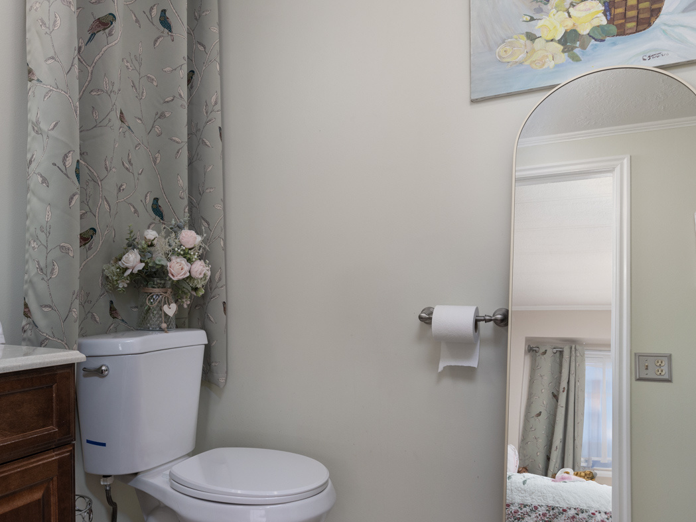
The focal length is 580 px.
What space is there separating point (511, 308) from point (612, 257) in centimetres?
27

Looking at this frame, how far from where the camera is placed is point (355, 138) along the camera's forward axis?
6.47ft

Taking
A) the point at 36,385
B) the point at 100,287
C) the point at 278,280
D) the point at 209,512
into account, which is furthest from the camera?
the point at 278,280

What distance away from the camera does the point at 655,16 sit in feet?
5.47

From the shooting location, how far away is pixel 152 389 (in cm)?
163

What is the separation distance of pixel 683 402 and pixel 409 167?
963mm

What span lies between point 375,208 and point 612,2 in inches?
32.4

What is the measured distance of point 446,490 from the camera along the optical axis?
70.8 inches

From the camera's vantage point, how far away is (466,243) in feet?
5.98

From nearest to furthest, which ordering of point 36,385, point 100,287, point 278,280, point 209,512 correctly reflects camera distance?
point 36,385, point 209,512, point 100,287, point 278,280

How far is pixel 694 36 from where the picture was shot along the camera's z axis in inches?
64.3

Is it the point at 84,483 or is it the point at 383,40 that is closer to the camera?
the point at 84,483

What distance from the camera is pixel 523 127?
174cm

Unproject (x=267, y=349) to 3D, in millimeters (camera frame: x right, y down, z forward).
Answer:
(-299, 322, 2060)

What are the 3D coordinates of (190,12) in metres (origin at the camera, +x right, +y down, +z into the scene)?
(-0.61, -0.94, 2.18)

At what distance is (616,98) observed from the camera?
1.65 meters

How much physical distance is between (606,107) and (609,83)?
7 centimetres

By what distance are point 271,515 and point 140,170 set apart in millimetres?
1195

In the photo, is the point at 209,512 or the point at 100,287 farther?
the point at 100,287

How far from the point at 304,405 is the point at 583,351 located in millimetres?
900

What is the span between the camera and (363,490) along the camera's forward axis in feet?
6.24

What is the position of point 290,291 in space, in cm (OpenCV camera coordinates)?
(-21, 11, 203)

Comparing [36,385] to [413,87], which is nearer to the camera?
[36,385]
